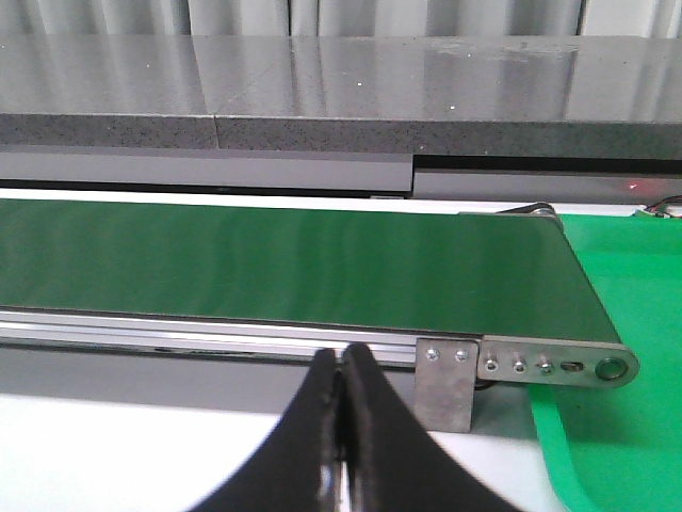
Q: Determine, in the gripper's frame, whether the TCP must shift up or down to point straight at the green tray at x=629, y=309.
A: down
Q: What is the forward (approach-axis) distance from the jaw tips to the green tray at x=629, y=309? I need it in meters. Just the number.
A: 0.279
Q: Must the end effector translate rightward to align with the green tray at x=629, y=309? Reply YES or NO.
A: YES
